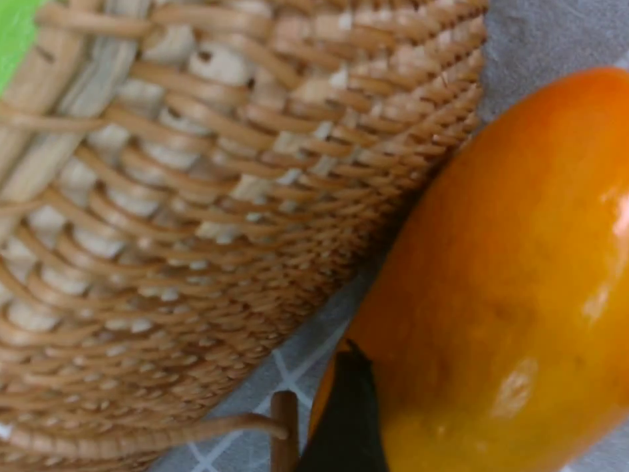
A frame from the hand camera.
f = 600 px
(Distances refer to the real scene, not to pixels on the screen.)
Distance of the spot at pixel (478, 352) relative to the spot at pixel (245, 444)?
11.0 cm
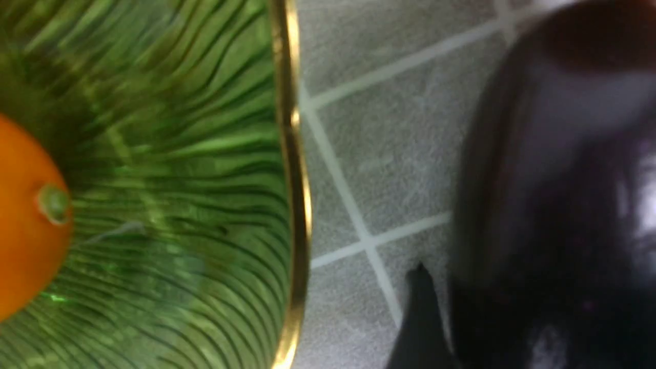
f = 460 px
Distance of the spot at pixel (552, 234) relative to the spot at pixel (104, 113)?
11.1 cm
